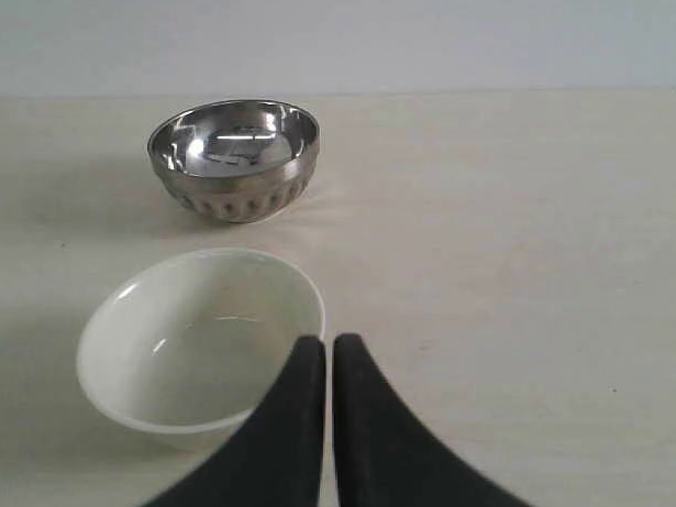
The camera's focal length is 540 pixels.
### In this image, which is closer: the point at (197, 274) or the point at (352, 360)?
point at (352, 360)

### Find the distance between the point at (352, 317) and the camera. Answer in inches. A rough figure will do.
14

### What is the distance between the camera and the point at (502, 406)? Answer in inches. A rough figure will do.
12

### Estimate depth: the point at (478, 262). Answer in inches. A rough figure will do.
16

